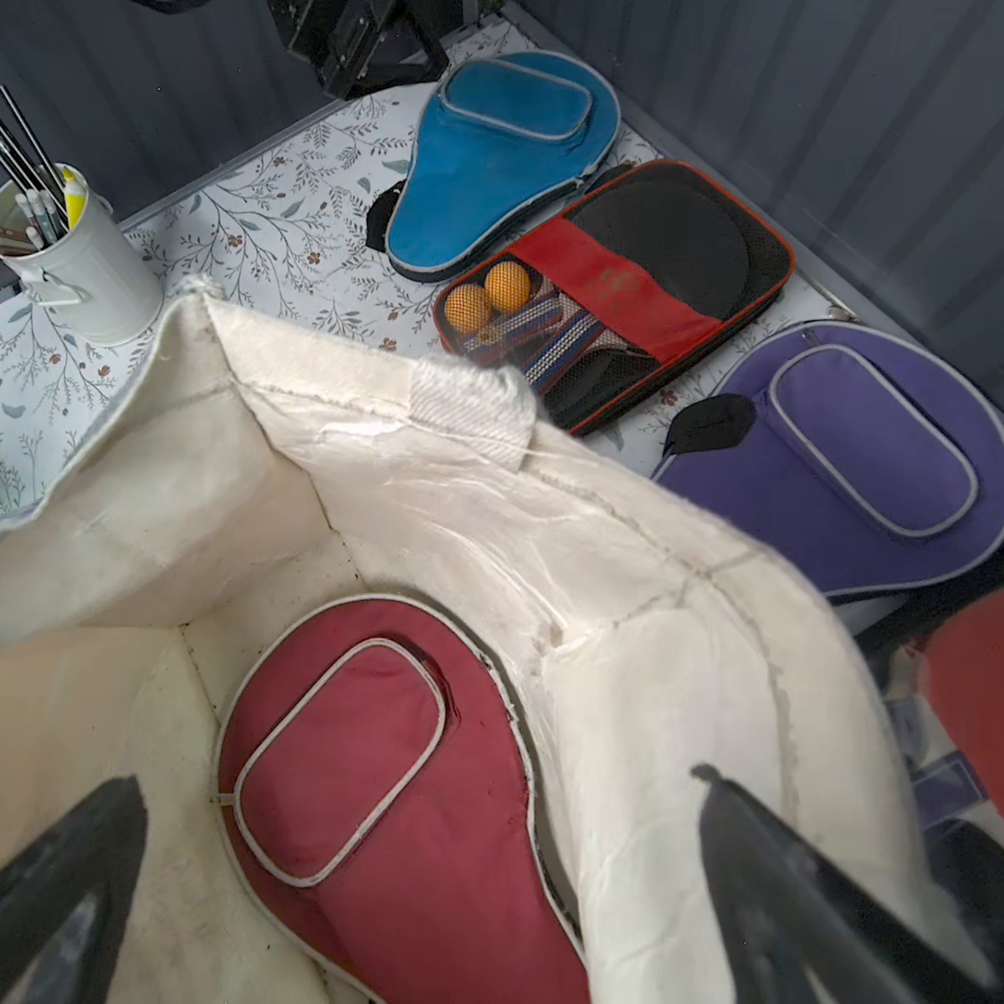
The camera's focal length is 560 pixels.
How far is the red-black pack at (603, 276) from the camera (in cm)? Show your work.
Real size: about 17.1 cm
Edges: (560, 214), (674, 378)
Apparent size = sqrt((674 - 560)^2 + (378 - 214)^2) = 200 px
Distance = focal length * real size / apparent size = 560 * 17.1 / 200 = 47.9 cm
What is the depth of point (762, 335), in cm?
47.0
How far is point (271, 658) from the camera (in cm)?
39.1
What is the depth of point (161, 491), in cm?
20.5
